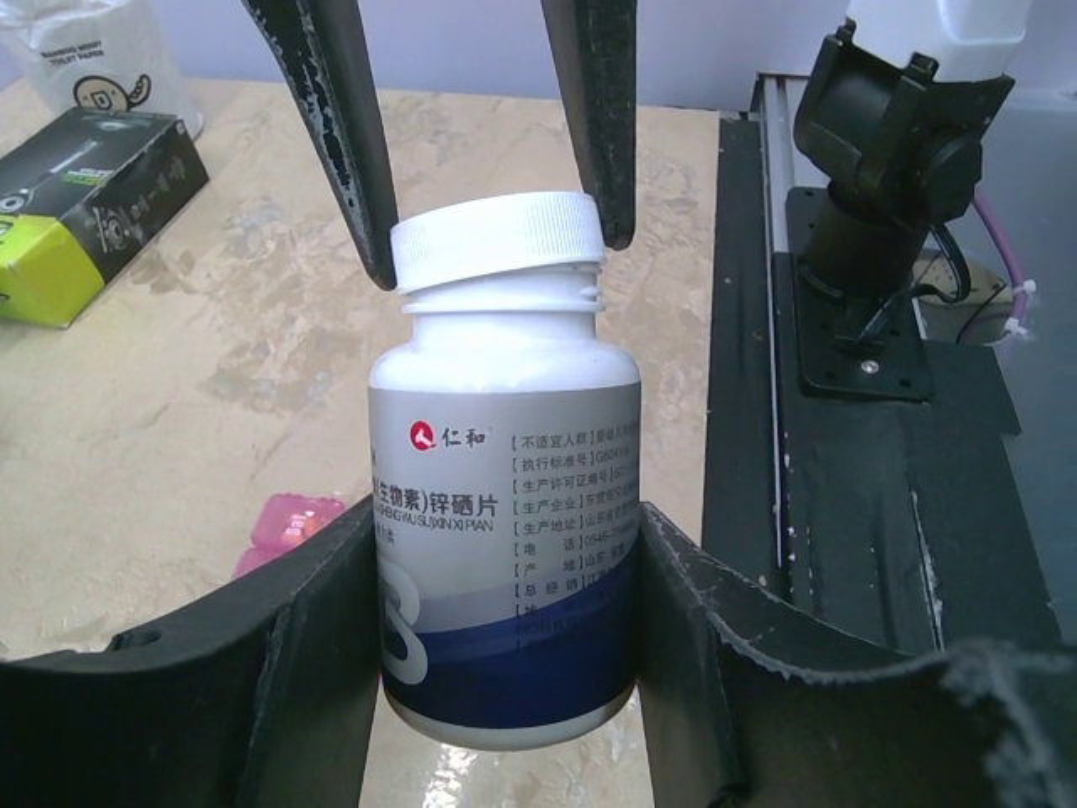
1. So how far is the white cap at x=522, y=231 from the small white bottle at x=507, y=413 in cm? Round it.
3 centimetres
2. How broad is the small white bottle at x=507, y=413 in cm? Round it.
5 centimetres
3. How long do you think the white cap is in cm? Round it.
4 centimetres
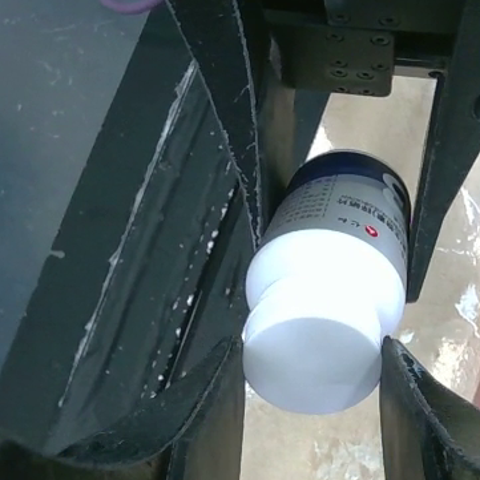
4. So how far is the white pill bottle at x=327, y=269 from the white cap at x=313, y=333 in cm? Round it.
2 centimetres
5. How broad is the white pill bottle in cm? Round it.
5 centimetres
